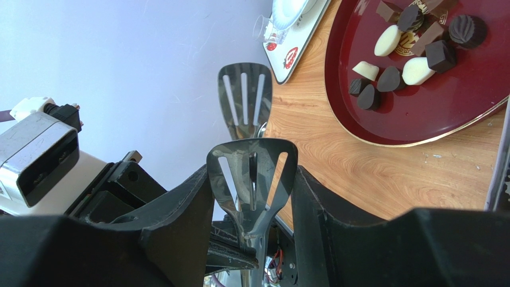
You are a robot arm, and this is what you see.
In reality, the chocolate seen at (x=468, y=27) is 1.3in wide.
